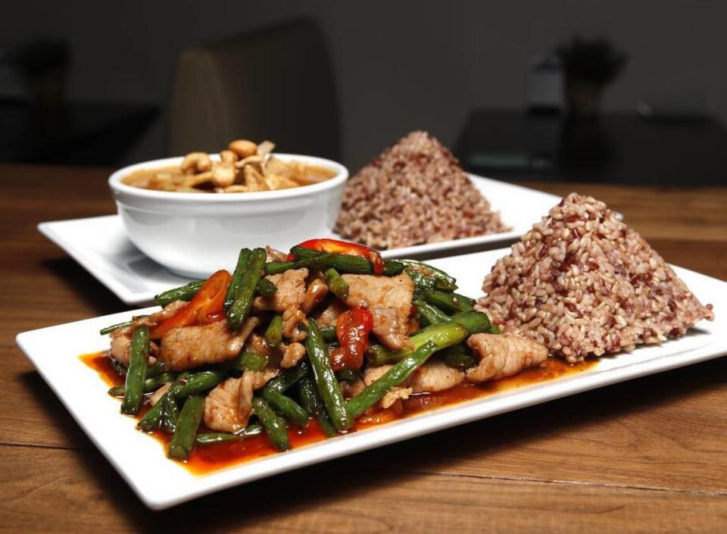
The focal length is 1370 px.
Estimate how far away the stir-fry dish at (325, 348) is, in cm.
56.2
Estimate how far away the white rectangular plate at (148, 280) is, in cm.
75.8
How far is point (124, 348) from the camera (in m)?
0.575
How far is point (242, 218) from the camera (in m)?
0.708
